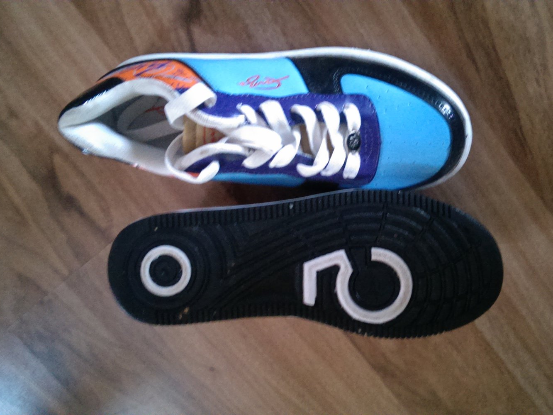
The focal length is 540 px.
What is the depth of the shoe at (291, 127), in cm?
37.9
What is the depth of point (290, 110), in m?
0.33
